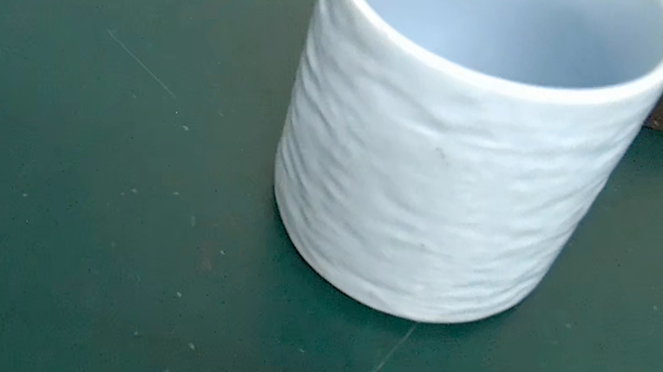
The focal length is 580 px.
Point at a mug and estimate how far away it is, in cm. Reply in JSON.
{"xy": [494, 39], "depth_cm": 19.8}
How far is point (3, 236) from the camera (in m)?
0.198
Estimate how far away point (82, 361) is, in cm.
17.5
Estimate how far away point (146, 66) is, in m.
0.254
